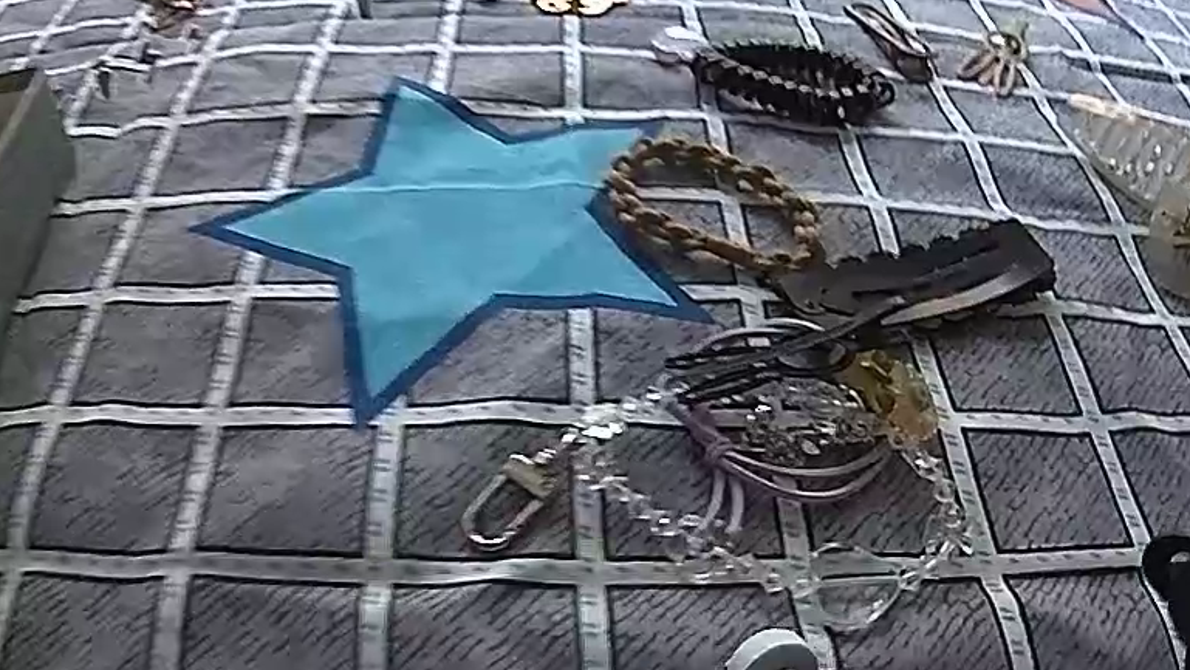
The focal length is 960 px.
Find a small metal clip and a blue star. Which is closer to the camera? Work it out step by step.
Small metal clip: pixel (522, 477), depth ~ 19.6 cm
Blue star: pixel (461, 218), depth ~ 24.5 cm
Comparison: 19.6 < 24.5
Closer: small metal clip
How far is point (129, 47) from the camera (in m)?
0.28
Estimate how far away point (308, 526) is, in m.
0.18
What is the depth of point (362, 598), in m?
0.18
